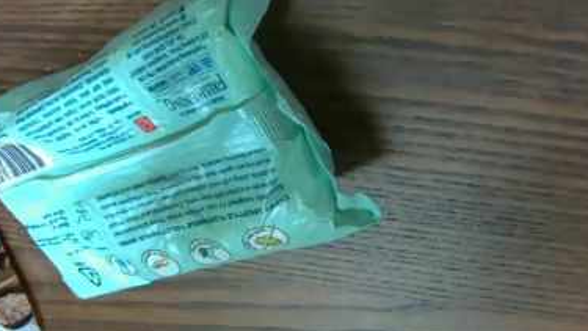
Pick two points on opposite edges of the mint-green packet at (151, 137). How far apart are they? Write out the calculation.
Real size ≈ 6.8 cm
Endpoints: (111, 42), (205, 266)
Size in the image = sqrt((205 - 111)^2 + (266 - 42)^2) = 243 px
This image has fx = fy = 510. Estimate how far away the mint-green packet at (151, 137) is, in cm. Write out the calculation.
Distance from the camera = focal length * real size / size in the image = 510 * 6.8 / 243 = 14.3 cm
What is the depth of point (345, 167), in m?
0.155
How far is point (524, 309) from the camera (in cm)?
16.6
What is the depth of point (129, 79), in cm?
12.6
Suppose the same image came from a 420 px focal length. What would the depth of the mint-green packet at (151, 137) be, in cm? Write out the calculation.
Distance from the camera = focal length * real size / size in the image = 420 * 6.8 / 243 = 11.8 cm
